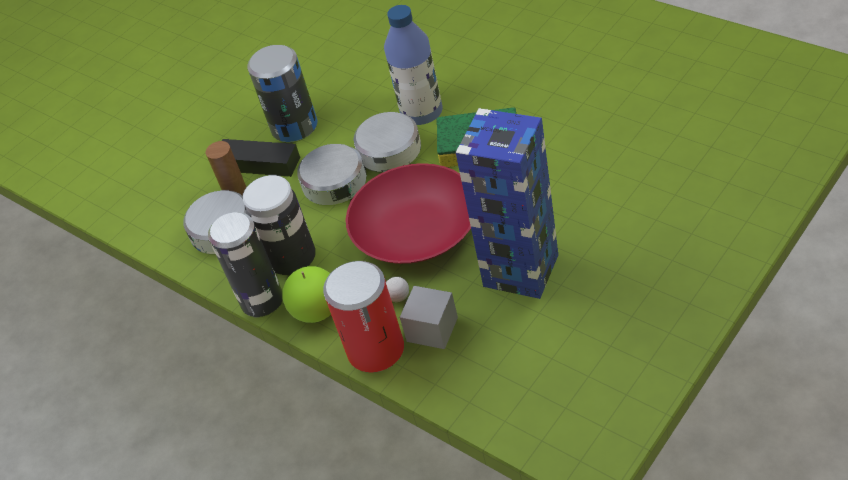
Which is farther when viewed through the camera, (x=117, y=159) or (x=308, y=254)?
(x=117, y=159)

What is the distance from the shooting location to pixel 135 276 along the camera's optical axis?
8.061 ft

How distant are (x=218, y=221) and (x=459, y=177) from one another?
12.13 inches

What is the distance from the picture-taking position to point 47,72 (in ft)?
5.653

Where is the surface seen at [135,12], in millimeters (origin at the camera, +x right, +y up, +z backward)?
(-464, 366, -1791)

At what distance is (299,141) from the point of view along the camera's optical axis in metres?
1.517

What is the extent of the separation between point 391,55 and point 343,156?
142mm

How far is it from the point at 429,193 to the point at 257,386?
36.85 inches

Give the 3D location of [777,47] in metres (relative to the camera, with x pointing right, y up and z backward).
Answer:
(0.470, 0.256, -1.480)

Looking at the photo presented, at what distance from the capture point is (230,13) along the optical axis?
174.5 cm

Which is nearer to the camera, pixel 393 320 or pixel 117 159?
pixel 393 320

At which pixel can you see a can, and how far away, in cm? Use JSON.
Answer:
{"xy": [246, 264], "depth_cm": 124.8}

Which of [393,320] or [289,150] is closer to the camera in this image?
[393,320]

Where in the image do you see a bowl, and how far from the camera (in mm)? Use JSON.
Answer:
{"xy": [409, 214], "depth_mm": 1386}

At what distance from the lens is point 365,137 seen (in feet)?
4.748

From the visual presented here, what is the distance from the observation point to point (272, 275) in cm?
129.3

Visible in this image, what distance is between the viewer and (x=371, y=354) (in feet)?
3.966

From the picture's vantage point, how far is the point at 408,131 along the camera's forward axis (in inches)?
56.73

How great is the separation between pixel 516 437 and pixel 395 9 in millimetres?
568
